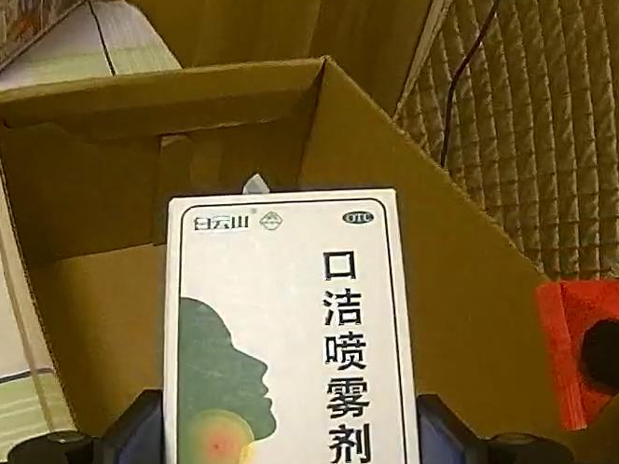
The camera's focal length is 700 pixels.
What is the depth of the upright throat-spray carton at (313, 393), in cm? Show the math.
Actual span ≈ 5.4 cm
Edge pixels: (163, 395), (415, 393)
Apparent span = sqrt((415 - 163)^2 + (395 - 393)^2) = 252 px
Distance = focal length * actual span / apparent span = 700 * 5.4 / 252 = 15.0 cm
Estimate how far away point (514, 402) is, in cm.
33.9
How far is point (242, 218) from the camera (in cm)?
16.4
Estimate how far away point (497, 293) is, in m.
0.34
